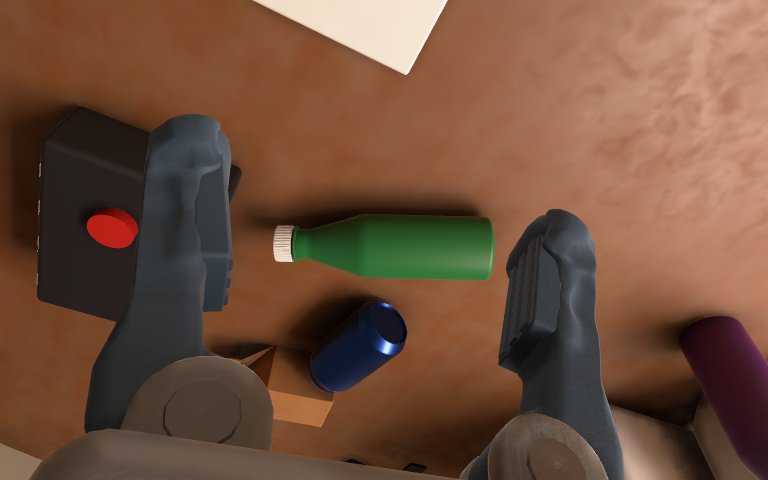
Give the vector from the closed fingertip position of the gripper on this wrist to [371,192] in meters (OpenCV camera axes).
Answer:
(-0.011, -0.034, 0.335)

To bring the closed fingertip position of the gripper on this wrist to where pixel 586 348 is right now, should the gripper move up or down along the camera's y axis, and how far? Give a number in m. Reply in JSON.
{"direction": "down", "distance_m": 0.031}

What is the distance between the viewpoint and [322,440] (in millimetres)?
779

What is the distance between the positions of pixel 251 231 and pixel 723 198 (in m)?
0.450

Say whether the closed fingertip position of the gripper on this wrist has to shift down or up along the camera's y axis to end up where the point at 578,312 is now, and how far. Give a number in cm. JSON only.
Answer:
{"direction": "down", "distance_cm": 2.5}

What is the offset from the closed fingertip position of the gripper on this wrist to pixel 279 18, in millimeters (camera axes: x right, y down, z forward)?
(-75, -150, 233)

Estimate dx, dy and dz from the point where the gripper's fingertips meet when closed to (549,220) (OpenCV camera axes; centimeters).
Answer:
(4.0, 0.6, -0.5)

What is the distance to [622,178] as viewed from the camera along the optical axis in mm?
443

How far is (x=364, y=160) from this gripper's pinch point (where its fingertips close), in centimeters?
31.8

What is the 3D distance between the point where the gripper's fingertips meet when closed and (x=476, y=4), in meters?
0.282

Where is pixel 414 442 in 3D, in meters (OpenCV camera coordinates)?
(0.048, 0.321, 0.779)

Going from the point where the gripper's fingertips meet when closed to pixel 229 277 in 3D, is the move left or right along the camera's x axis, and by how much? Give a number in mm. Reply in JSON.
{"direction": "left", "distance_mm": 27}

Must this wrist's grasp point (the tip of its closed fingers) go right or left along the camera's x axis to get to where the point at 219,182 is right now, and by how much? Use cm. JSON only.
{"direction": "left", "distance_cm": 3.2}

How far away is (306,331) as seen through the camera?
59.6 centimetres

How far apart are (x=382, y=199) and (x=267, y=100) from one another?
13.6 centimetres

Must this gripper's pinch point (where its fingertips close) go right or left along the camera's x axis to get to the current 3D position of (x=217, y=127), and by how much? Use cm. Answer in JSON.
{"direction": "left", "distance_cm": 3.5}

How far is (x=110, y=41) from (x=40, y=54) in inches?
2.31

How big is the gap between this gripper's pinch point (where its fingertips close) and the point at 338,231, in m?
0.323

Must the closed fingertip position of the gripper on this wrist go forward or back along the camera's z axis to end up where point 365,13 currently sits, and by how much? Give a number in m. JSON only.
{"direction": "forward", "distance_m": 0.224}

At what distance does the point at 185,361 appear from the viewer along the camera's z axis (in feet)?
0.219
